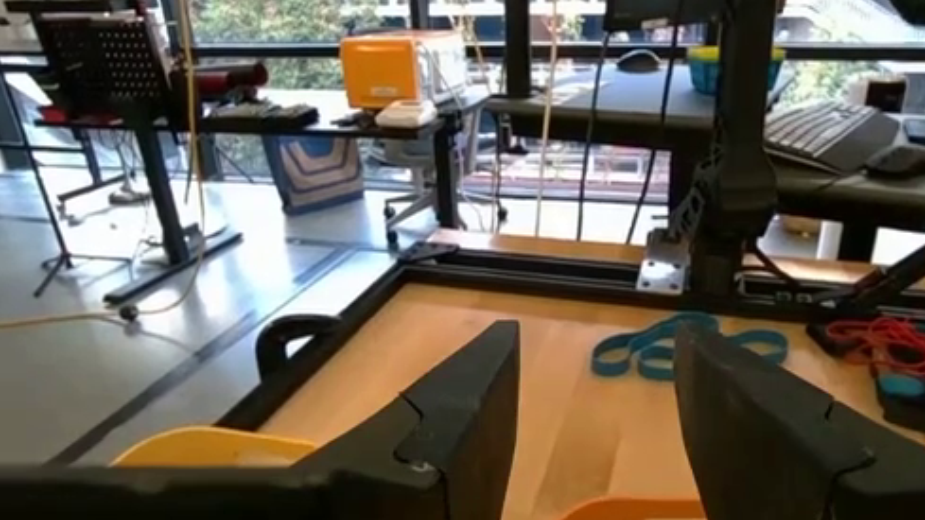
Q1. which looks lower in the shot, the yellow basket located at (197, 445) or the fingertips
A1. the yellow basket located at (197, 445)

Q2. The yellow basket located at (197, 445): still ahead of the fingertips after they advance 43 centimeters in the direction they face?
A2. no

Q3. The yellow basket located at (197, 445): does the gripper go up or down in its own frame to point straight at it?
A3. down

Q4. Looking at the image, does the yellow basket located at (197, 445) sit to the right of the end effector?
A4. no

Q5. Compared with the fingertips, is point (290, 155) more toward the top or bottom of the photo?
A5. top

